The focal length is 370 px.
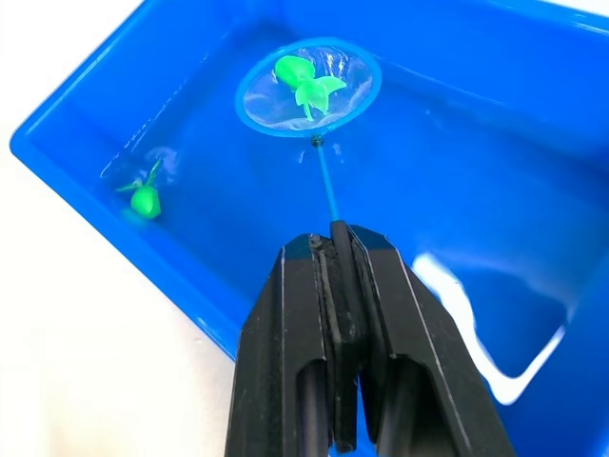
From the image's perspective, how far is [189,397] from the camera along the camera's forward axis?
195mm

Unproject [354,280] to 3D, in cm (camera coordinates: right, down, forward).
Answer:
(0.9, 1.0, 7.1)

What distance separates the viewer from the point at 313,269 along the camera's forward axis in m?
0.069

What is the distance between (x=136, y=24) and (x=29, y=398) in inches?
9.04

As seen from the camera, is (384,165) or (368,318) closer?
(368,318)

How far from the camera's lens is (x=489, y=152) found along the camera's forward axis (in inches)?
7.72

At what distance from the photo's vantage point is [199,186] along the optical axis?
9.11 inches

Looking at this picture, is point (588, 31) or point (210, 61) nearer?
point (588, 31)

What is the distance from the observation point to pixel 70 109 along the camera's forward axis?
211mm

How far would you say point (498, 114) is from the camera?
0.652 ft

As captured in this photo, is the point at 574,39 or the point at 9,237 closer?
the point at 574,39

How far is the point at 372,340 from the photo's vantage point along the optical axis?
0.061m

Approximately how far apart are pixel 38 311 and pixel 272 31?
24.2cm

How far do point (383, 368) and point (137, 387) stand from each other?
0.194 m

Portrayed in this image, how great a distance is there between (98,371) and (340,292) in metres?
0.206

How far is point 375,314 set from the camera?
0.203 ft

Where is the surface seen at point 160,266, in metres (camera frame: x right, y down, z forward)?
(-0.061, 0.017, 0.158)

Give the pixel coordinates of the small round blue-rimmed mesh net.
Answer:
[308,88]
